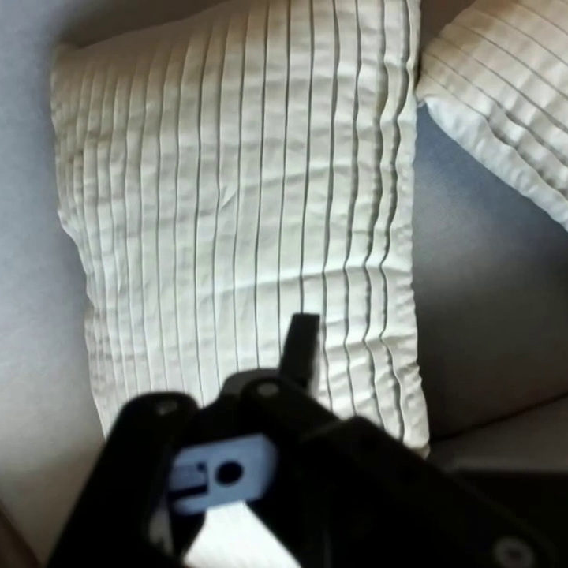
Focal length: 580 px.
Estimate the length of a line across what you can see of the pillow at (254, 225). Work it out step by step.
Real span ≈ 23.8 cm
Endpoints: (66, 229), (410, 222)
Apparent span = sqrt((410 - 66)^2 + (229 - 222)^2) = 344 px
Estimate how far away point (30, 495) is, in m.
0.575
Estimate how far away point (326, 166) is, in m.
0.352
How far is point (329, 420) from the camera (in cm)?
10.0
